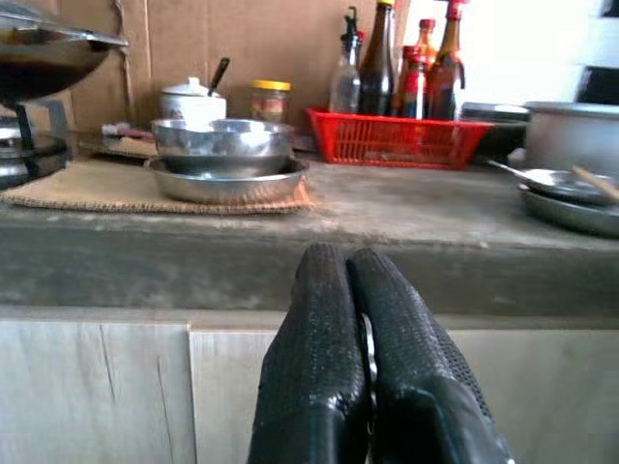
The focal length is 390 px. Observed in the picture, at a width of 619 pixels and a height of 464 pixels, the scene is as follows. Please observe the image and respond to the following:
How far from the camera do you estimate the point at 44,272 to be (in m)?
0.33

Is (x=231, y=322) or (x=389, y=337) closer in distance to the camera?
(x=389, y=337)

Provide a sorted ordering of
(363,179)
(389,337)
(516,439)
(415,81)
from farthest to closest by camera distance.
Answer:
(415,81) → (363,179) → (516,439) → (389,337)

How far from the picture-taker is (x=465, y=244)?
1.158 ft

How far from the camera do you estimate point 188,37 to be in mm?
777

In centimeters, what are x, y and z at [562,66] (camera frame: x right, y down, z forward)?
(56.3, -35.7, 86.9)

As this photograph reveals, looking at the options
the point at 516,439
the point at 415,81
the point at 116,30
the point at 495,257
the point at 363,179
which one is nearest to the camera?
the point at 495,257

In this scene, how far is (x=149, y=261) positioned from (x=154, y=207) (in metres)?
0.05

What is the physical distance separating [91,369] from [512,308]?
1.325ft

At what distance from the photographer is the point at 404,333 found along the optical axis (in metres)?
0.06

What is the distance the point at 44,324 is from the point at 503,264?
1.366 ft

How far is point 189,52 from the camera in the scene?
30.99 inches

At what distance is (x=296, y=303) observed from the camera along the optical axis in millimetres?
72

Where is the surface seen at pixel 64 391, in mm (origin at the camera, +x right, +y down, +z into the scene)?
(-234, 158, 378)

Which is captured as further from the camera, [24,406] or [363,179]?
[363,179]

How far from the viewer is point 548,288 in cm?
37.2

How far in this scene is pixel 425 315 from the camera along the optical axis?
68mm

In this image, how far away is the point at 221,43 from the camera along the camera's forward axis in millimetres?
785

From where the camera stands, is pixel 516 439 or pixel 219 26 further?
pixel 219 26

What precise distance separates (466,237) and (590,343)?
7.15 inches

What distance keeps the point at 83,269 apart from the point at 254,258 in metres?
0.14

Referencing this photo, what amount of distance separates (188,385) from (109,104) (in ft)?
2.17

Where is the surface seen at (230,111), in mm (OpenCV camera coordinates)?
(-163, -245, 832)
